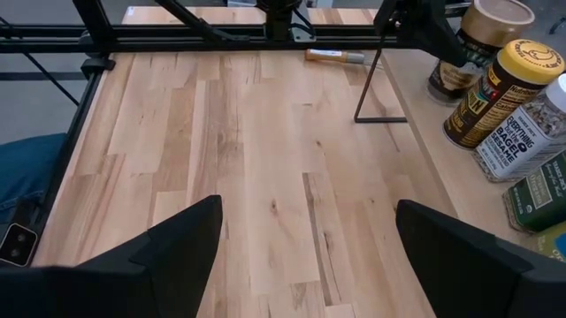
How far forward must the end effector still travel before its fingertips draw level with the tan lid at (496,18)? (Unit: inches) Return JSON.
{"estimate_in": 8}
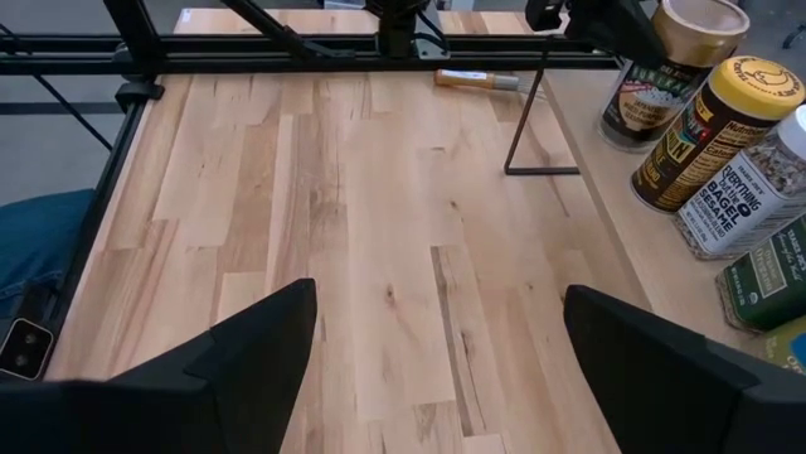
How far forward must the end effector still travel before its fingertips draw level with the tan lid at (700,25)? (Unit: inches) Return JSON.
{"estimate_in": 9}
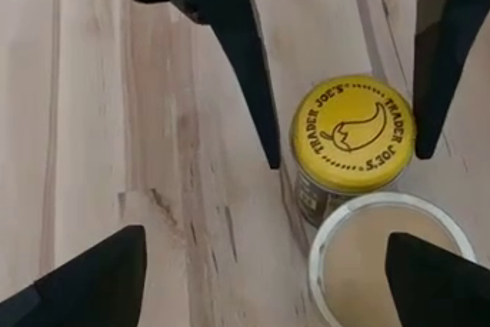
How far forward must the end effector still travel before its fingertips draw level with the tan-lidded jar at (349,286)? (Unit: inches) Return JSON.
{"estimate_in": 2}
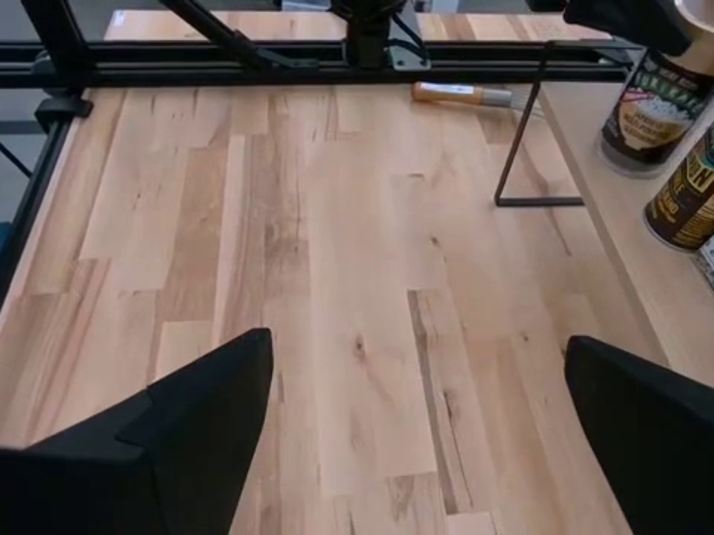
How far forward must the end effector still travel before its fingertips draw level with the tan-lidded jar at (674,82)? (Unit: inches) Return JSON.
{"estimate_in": 9}
